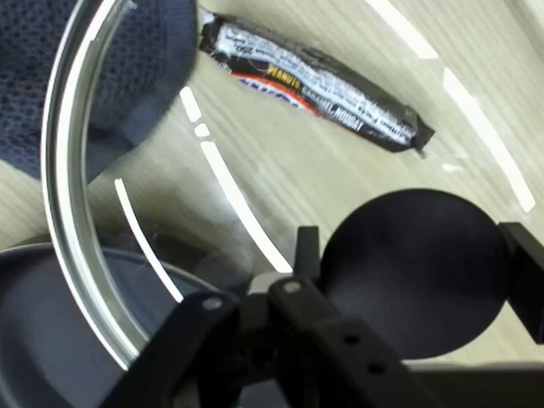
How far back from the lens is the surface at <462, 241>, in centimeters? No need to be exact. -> Roughly 14 centimeters from the viewpoint.
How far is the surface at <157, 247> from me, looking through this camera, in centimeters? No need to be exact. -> Looks like 33 centimeters.
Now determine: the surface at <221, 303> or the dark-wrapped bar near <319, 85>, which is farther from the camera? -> The dark-wrapped bar near <319, 85> is deeper.
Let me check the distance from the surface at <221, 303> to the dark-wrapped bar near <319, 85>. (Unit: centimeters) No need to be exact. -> 18 centimeters or so.
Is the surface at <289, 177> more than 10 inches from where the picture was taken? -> yes
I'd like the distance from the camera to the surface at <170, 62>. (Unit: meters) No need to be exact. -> About 0.29 meters from the camera.
